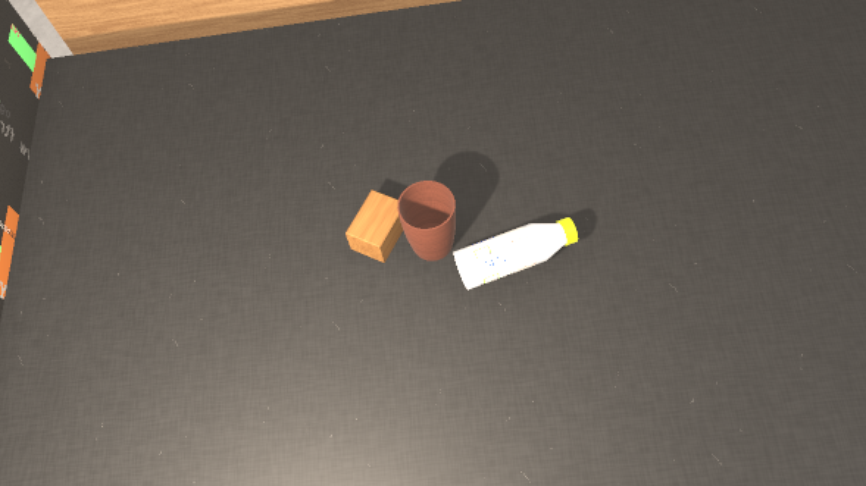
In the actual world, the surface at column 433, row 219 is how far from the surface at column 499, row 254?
4.1 in
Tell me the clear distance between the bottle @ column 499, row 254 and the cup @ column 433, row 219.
0.4 in
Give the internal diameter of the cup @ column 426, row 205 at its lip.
2.3 in
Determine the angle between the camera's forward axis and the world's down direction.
28 degrees
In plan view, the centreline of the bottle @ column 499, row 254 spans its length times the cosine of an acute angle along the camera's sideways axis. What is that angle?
20 degrees
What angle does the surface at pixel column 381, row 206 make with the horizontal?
0 degrees
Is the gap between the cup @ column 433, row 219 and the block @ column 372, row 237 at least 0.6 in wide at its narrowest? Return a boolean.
false
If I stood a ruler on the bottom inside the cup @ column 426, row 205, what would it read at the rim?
3.2 in
